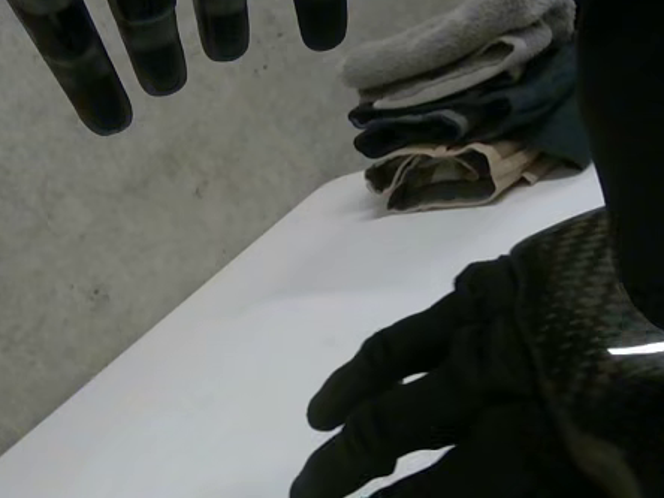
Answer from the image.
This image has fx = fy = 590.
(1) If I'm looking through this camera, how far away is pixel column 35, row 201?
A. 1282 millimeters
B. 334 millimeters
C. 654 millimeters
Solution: C
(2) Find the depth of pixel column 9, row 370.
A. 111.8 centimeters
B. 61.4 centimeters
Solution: B
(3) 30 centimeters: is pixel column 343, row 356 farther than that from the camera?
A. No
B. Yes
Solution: B
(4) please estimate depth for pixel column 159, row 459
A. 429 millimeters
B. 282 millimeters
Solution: A
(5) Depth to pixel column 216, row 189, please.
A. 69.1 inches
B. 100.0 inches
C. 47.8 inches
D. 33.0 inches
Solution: D
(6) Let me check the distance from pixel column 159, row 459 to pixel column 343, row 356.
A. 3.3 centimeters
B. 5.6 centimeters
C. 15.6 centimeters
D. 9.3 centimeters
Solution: C
